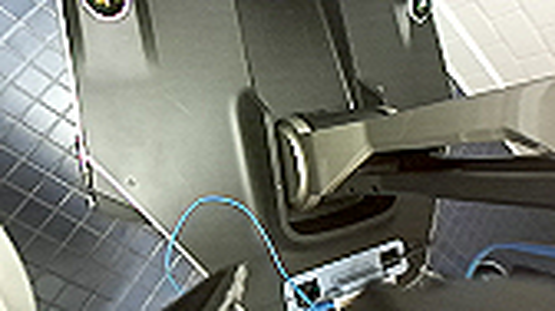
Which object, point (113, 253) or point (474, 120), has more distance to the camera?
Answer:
Point (113, 253).
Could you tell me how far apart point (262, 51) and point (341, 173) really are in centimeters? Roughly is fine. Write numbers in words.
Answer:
Twenty-seven centimetres.
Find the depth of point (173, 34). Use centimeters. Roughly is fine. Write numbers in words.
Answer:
Forty centimetres.
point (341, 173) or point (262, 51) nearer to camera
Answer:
Point (341, 173).
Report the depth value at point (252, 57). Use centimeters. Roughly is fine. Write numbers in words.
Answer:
Forty-seven centimetres.
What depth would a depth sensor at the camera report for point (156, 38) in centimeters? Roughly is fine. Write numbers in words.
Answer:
Thirty-nine centimetres.
